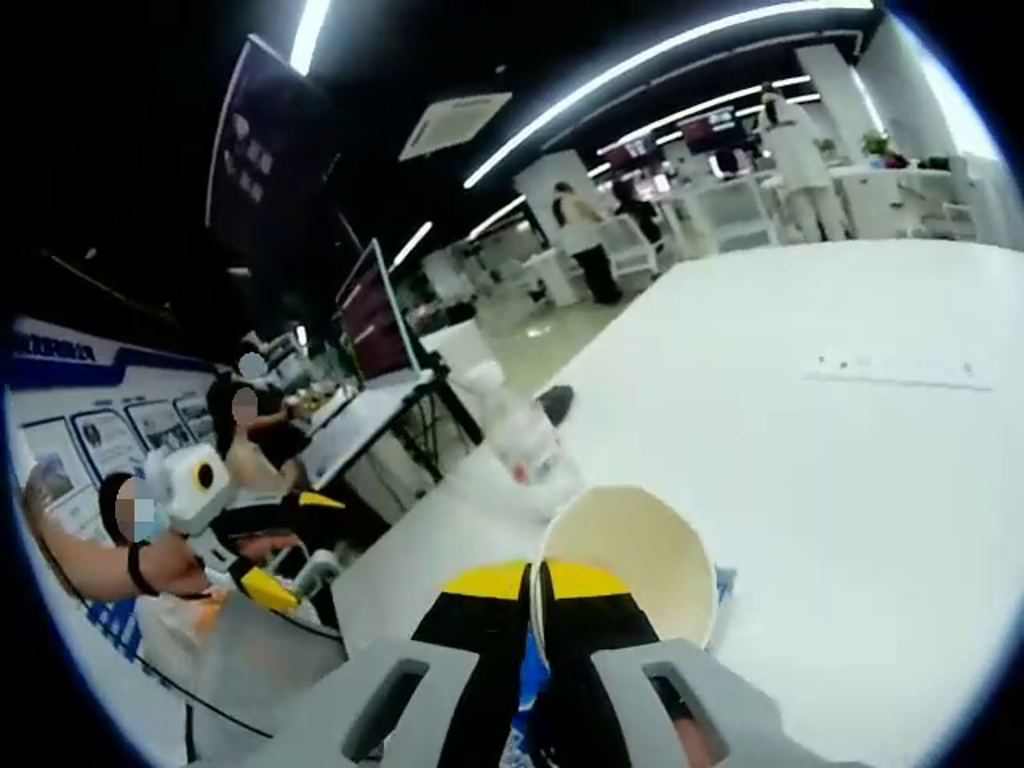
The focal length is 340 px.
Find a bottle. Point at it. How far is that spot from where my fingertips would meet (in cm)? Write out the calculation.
Where the fingertips would meet: at (554, 537), depth ≈ 12.8 cm
Bottle: at (524, 440), depth ≈ 29.0 cm
Ahead = object depth - fingertip depth = 29.0 - 12.8 = 16.2 cm
Right of the fingertips ≈ -1.4 cm
Down from the fingertips ≈ -2.0 cm
Total distance = sqrt(ahead^2 + right^2 + down^2) = sqrt(16.2^2 + (-1.4)^2 + (-2.0)^2) = 16.4 cm
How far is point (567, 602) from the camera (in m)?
0.075
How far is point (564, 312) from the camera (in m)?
4.047
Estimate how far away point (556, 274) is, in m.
3.802
